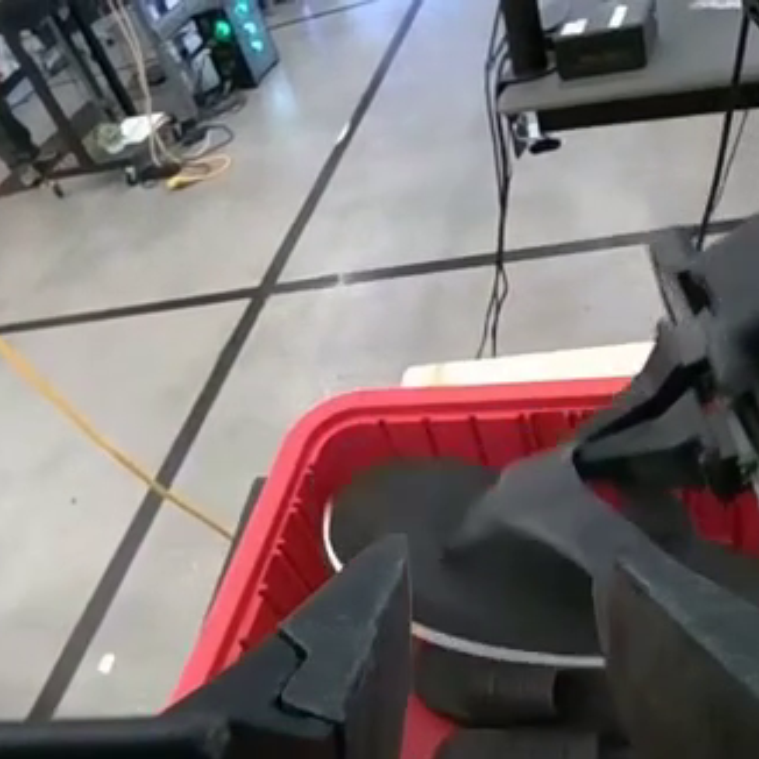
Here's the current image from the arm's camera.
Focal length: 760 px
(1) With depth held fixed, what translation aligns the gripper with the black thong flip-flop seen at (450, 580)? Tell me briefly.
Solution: The move is 0.3 cm left and 12.0 cm down.
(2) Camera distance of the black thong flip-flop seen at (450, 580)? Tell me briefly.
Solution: The black thong flip-flop seen at (450, 580) sits about 32.9 cm away.
